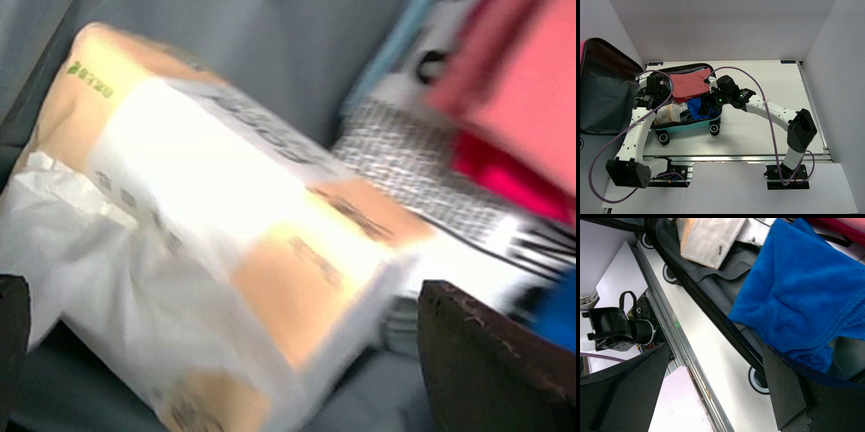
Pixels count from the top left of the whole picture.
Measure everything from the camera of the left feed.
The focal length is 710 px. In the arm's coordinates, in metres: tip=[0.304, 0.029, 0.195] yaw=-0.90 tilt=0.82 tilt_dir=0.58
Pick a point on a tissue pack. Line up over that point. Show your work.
Tissue pack: at (207, 298)
Going straight down, the gripper lands at: (208, 252)
Error right in the image ≈ 0.000 m
Error up in the image ≈ -0.015 m
Image right, in the arm's axes = (cos(yaw), sin(yaw)) = (cos(-0.90), sin(-0.90)) = (0.622, -0.783)
Image up, in the arm's axes = (-sin(yaw), cos(yaw)) = (0.783, 0.622)
Move = error right * image right + error up * image up = 0.000 * (0.622, -0.783) + (-0.015) * (0.783, 0.622) = (-0.012, -0.009) m
New position = tip + move = (0.304, 0.029) + (-0.012, -0.009) = (0.292, 0.020) m
Length of the move = sqrt((-0.012)^2 + (-0.009)^2) = 0.015 m
Lined up to begin with (within 0.02 m)? 0.015 < 0.02, so yes
